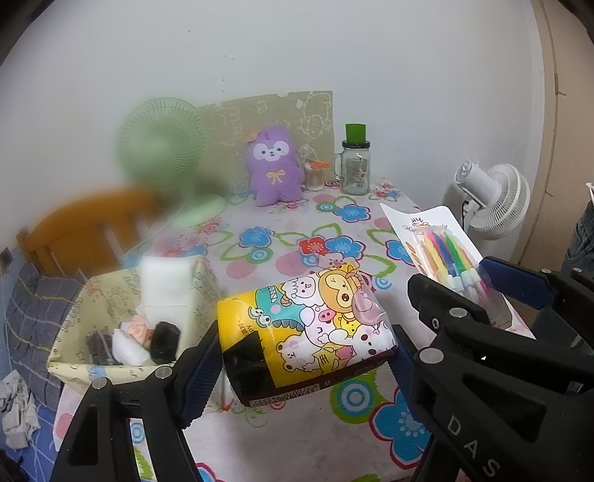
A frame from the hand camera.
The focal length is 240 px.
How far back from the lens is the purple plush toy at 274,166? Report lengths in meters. About 0.584 m from the camera.
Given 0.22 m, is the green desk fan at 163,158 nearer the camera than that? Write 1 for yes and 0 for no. 0
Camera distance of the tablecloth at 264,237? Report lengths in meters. Around 0.481 m.
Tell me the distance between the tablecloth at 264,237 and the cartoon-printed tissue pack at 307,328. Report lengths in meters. Around 0.390 m, point to point.
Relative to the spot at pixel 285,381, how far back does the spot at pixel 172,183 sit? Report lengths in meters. Roughly 0.404 m.
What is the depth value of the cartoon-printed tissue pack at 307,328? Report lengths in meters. Somewhere near 0.100 m.
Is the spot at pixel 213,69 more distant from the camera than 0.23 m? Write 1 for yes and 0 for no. 1
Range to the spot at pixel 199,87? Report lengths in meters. Close to 0.546 m.
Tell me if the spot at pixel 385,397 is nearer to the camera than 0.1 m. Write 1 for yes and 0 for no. 0
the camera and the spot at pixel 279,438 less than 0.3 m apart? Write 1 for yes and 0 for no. 1
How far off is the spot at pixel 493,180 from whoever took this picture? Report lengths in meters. The depth is 0.591 m.
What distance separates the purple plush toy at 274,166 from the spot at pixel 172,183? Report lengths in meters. Straight line: 0.249 m.
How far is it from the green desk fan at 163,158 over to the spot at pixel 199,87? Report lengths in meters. Straight line: 0.287 m.
